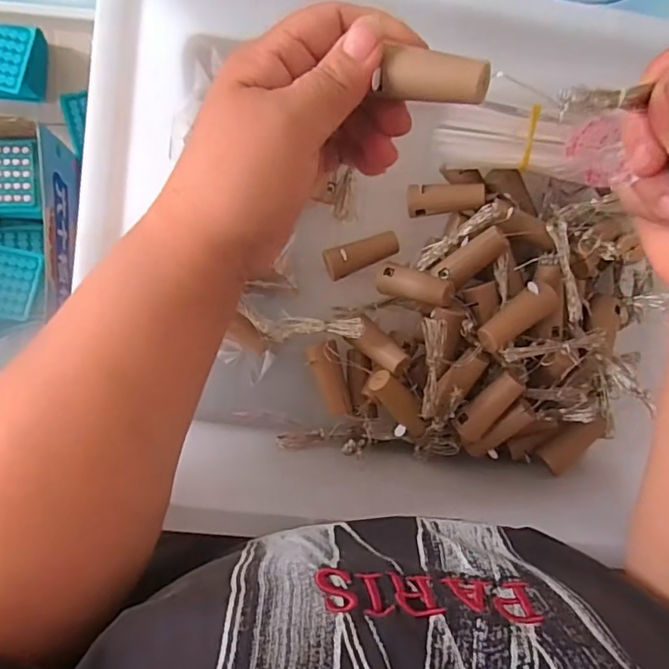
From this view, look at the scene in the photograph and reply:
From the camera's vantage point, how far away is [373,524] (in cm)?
26.1

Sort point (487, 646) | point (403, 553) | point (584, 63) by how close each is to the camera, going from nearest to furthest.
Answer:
1. point (487, 646)
2. point (403, 553)
3. point (584, 63)

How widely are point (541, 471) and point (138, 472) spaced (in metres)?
0.280

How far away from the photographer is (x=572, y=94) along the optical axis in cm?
19.8

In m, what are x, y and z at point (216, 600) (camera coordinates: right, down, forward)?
(-0.042, 0.095, 0.195)

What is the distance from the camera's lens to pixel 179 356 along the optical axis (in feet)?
0.708

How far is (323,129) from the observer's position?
0.208 metres

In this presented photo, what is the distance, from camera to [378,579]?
8.32 inches

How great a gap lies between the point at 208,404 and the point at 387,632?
0.734ft

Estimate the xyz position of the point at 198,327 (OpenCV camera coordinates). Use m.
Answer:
(-0.055, -0.003, 0.218)

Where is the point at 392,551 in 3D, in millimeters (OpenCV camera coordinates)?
(25, 95, 238)

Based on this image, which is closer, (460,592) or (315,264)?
(460,592)

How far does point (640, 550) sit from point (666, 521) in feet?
0.075

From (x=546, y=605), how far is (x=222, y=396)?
239 mm

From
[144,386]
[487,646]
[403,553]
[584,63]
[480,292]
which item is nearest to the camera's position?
[487,646]

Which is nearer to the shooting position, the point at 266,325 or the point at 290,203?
the point at 290,203

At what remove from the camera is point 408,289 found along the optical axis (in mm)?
347

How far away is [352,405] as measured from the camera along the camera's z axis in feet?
1.214

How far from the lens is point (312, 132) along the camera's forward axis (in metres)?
0.204

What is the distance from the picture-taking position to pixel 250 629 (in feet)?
0.597

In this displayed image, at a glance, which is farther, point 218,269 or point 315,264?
point 315,264

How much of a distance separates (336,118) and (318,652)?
192 mm

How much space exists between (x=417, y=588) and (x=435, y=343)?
0.152 m
